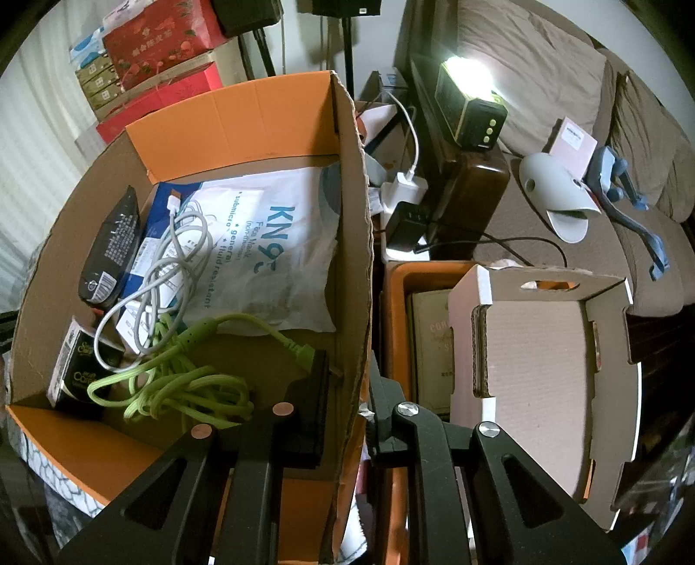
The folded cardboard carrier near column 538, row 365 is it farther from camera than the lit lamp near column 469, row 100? No
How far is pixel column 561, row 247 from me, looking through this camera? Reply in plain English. The distance between the lens and pixel column 561, row 247 is 413 millimeters.
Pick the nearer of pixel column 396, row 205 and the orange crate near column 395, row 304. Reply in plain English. Of pixel column 396, row 205 and the orange crate near column 395, row 304, the one in front from the camera's view is the orange crate near column 395, row 304.
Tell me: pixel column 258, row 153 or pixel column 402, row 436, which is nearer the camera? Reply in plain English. In this photo, of pixel column 258, row 153 and pixel column 402, row 436, the one closer to the camera is pixel column 402, row 436.
